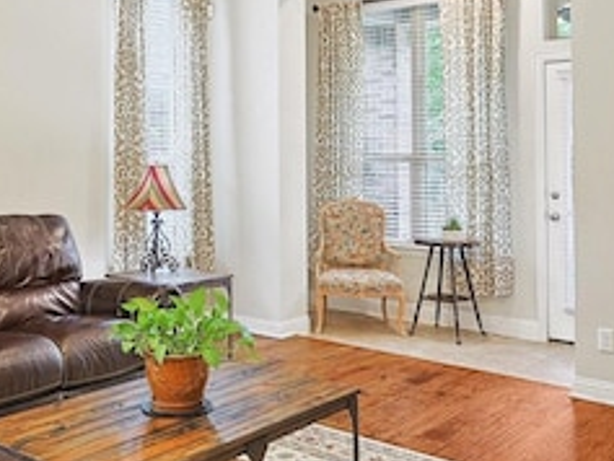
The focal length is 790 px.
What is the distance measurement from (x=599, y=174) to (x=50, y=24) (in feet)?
11.2

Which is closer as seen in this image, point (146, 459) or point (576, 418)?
point (146, 459)

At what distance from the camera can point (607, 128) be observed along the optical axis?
448 centimetres

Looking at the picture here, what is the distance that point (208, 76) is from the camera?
609cm

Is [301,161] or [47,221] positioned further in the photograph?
[301,161]

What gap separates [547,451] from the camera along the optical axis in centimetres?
384

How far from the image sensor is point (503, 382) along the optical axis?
4.99m

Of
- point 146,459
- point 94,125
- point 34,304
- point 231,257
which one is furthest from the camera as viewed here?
point 231,257

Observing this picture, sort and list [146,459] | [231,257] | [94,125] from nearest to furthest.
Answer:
[146,459], [94,125], [231,257]

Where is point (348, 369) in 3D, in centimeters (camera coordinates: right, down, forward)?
(23, 87, 518)

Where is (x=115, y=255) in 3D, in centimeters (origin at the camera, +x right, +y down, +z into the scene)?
(-135, 17, 543)

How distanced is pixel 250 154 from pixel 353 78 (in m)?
1.28

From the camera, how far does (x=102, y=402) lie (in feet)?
9.03

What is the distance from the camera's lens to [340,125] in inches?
267

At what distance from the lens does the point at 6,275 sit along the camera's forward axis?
4.21 m

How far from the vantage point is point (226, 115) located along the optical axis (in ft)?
20.1

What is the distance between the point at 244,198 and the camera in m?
6.08

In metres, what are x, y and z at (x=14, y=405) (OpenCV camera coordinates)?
(-1.33, 0.79, 3.47)

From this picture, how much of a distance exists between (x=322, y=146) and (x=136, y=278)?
259 centimetres

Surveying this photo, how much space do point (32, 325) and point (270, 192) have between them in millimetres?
2359

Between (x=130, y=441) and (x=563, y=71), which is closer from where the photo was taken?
(x=130, y=441)

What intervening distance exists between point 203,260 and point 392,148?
1867mm

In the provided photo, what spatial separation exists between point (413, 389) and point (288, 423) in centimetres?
220
